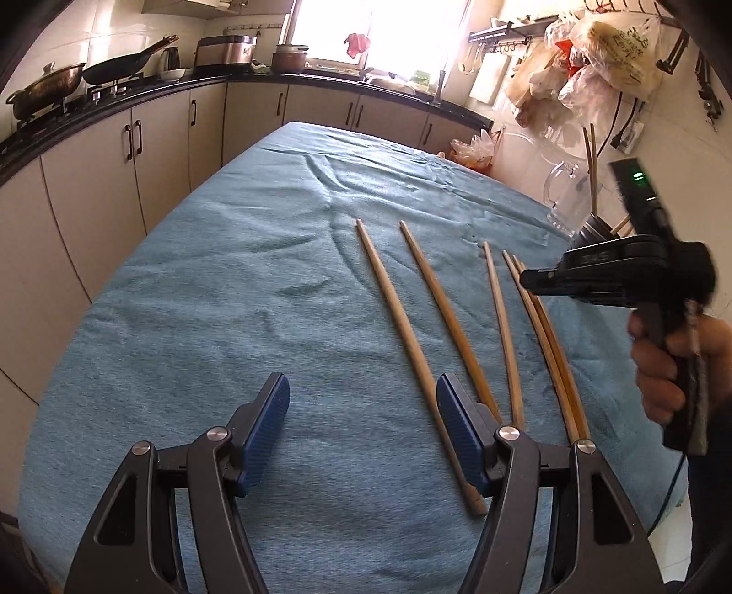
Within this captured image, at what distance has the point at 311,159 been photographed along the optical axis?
13.26 inches

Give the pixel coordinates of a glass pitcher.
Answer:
(565,192)

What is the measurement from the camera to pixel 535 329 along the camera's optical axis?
0.22m

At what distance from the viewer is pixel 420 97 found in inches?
57.04

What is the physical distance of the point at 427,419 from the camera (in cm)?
13.8

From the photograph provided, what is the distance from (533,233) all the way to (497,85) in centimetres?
136.0

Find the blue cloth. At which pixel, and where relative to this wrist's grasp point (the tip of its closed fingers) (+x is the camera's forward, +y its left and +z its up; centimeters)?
(220,297), offset (2.4, 8.7, 3.9)

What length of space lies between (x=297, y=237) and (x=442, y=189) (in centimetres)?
27.2

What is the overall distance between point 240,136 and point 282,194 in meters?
1.44

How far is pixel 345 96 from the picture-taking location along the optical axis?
1.13 metres

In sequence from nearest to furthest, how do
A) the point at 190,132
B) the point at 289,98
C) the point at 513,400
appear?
the point at 513,400, the point at 190,132, the point at 289,98

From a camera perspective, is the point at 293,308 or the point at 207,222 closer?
the point at 293,308

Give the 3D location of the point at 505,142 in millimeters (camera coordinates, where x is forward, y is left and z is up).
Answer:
(1039, -668, 764)

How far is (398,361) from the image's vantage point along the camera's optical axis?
160mm

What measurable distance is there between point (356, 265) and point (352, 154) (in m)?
0.28

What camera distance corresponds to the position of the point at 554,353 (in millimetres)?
199

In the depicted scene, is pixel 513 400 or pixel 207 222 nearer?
pixel 513 400

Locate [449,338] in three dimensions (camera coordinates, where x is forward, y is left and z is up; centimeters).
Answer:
(18.3, -5.8, -2.3)

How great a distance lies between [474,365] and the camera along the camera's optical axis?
16.6 cm
